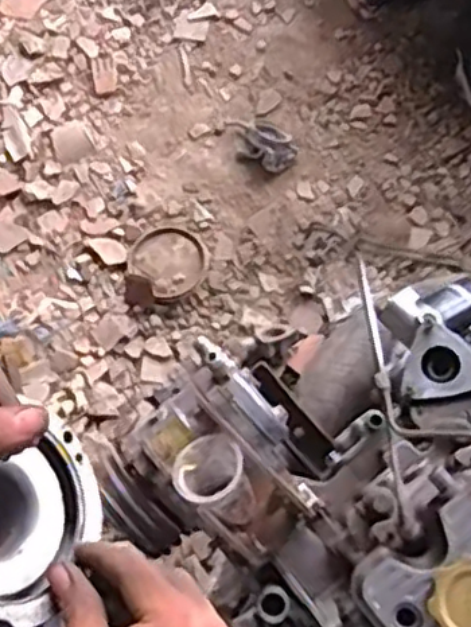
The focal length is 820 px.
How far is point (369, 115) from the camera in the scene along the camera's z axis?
1557mm

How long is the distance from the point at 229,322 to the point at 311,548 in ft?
1.953

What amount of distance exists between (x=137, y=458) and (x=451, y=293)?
0.555 m

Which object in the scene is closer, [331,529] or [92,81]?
[331,529]

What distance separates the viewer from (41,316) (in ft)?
4.747

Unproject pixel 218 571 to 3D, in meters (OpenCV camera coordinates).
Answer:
(-0.028, 0.411, 1.348)

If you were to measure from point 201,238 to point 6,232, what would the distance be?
1.169 feet

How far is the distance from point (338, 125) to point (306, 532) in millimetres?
875

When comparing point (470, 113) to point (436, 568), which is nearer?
point (436, 568)

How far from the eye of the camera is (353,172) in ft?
5.034

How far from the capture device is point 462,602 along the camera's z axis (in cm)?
74.1

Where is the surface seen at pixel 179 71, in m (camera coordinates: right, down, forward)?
(-0.108, -0.469, 1.564)

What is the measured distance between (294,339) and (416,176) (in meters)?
0.393

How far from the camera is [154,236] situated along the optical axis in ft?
4.878

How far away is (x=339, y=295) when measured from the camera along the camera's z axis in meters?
1.459

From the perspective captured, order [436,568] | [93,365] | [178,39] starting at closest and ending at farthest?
1. [436,568]
2. [93,365]
3. [178,39]

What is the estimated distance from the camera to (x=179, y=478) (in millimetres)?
810

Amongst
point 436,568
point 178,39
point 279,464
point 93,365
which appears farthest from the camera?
point 178,39

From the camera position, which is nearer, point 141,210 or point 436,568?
point 436,568

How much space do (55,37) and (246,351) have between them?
28.50 inches

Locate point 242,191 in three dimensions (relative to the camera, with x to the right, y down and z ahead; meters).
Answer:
(0.013, -0.224, 1.498)

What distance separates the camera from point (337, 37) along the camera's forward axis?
1.572 m

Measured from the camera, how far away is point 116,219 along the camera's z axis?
1493 millimetres
